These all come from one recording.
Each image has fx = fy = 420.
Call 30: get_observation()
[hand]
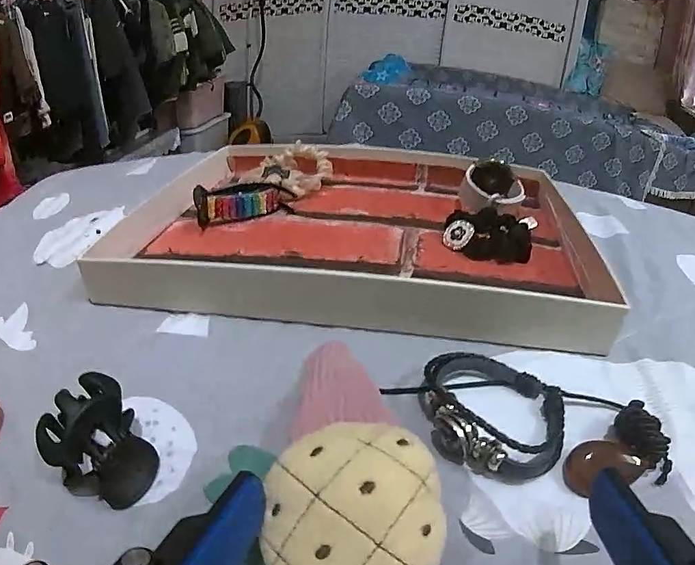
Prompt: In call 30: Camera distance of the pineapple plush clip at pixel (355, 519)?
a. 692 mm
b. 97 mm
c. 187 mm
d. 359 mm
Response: b.

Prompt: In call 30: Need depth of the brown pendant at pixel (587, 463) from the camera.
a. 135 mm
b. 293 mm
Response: a.

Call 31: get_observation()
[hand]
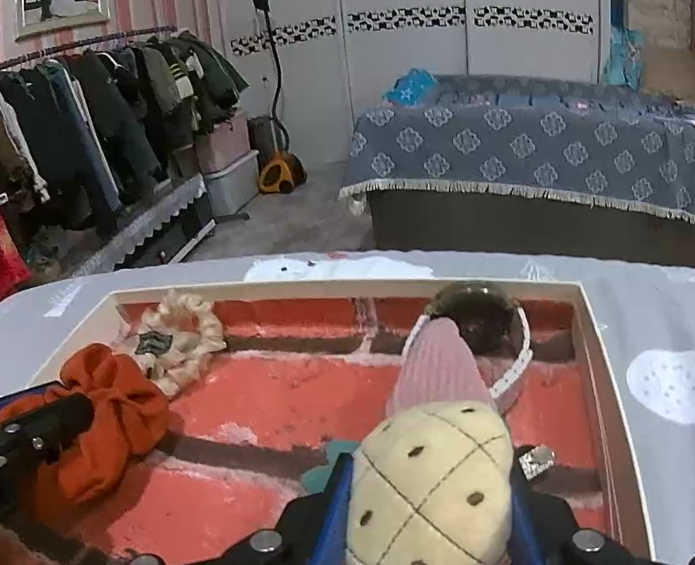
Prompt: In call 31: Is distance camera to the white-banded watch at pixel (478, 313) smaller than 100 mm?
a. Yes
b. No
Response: b.

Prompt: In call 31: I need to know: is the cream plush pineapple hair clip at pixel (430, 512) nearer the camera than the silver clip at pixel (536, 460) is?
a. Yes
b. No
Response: a.

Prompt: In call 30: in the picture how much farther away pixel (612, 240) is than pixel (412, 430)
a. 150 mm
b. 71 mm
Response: a.

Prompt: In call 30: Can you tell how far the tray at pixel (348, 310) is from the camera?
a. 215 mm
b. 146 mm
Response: a.

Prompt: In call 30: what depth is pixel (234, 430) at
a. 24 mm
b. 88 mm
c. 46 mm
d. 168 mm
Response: d.

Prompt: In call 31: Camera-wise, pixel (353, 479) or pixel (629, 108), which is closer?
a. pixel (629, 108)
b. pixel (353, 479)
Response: b.

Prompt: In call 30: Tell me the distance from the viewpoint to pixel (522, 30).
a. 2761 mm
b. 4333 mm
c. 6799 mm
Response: a.

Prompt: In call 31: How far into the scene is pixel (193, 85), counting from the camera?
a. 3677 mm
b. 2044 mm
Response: b.

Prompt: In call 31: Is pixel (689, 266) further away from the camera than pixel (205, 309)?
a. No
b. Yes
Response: b.

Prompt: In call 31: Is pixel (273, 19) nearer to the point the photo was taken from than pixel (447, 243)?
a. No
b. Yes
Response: a.

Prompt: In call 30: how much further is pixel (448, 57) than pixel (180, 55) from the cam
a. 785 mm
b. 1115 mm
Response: b.

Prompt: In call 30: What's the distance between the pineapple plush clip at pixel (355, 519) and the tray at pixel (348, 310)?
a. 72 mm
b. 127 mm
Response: b.

